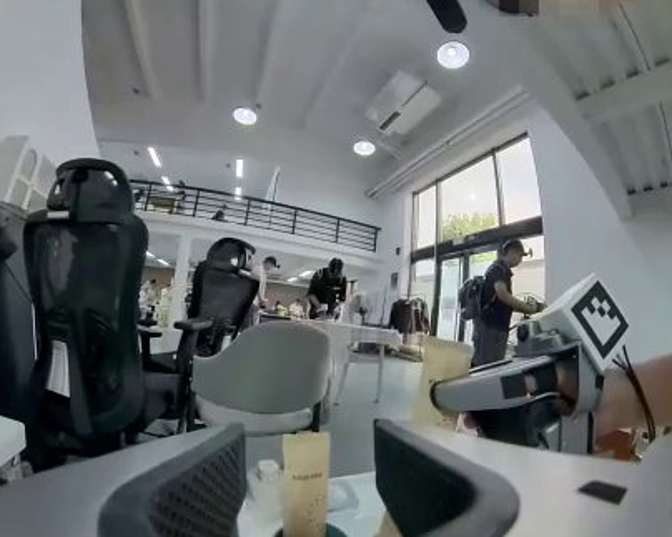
pixel (513, 172) or pixel (252, 205) in front:
Pixel (513, 172)
pixel (278, 245) or pixel (463, 137) in front:
Pixel (463, 137)
pixel (526, 185) or pixel (405, 98) in front:
Pixel (526, 185)
distance from camera to pixel (182, 260):
485 cm
